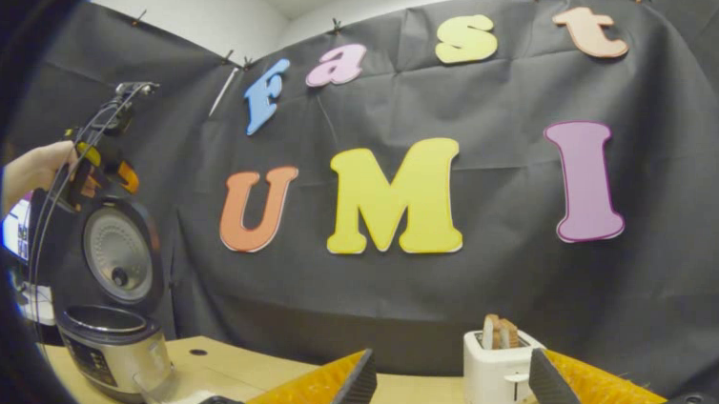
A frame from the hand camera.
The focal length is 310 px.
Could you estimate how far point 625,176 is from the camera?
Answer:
49.2cm, roughly.
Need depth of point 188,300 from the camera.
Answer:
105.9cm or so.
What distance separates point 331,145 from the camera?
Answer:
The depth is 92.3cm.
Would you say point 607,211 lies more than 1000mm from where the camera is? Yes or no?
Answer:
no
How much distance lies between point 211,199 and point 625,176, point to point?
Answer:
It comes to 130.7cm.
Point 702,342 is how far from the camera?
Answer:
That's 27.9cm.
